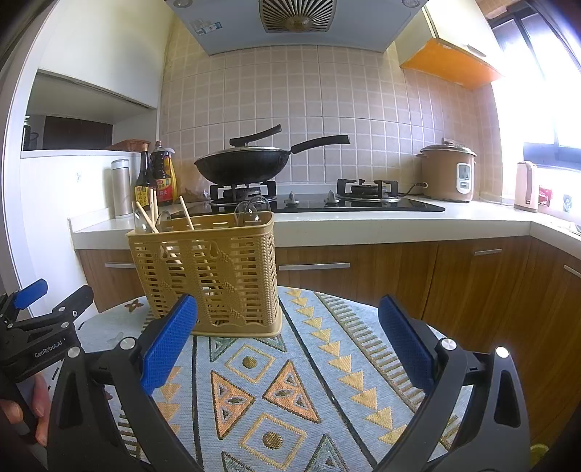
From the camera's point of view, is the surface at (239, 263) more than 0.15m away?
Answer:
Yep.
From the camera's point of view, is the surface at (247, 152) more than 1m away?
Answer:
Nope.
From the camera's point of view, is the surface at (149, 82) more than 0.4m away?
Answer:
Yep.
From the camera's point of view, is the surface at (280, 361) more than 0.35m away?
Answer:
Nope.
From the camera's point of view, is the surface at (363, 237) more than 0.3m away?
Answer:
Yep.
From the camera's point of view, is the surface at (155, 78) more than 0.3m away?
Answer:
Yep.
